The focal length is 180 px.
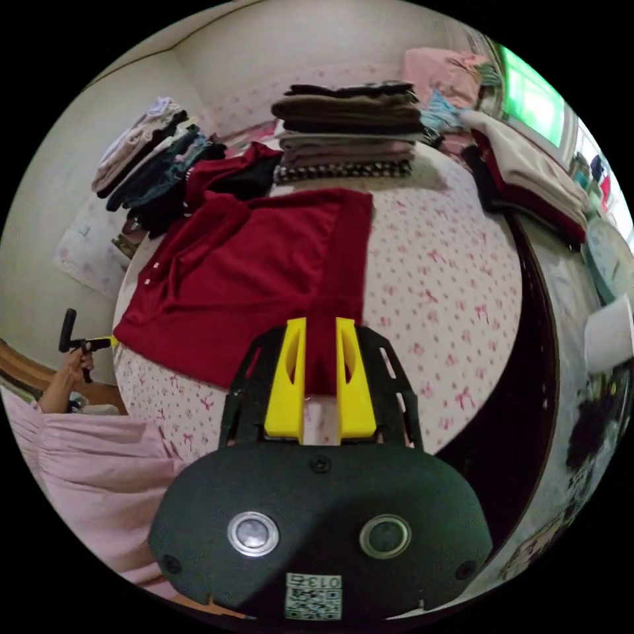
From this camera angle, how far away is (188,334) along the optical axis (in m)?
0.339

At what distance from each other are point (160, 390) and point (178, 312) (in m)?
0.195

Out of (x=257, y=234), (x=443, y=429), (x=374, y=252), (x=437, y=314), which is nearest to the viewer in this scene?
(x=443, y=429)

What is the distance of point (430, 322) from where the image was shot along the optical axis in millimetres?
259

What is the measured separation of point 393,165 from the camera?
15.08 inches

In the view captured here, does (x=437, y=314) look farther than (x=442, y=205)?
No

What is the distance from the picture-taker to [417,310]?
10.64 inches

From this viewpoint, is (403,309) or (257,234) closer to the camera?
(403,309)

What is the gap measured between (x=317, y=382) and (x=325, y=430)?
73mm

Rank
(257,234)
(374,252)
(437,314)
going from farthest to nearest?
1. (257,234)
2. (374,252)
3. (437,314)

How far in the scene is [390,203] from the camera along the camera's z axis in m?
0.365

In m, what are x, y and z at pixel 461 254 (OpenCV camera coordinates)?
(0.283, -0.134, 0.284)

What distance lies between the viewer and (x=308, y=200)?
1.249 feet

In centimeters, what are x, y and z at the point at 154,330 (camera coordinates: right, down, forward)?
(-42.5, 2.0, 37.1)

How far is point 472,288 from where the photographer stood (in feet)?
0.848

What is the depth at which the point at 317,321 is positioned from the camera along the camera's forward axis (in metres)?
0.280

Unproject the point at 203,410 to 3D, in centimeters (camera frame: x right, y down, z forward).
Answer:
(-21.5, 16.4, 28.6)

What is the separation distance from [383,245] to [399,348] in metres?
0.199

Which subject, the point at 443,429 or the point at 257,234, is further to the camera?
the point at 257,234

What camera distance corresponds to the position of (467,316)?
24.7cm

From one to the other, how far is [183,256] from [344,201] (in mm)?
444

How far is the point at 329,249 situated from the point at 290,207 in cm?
18.6

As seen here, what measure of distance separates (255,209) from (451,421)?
0.622 m
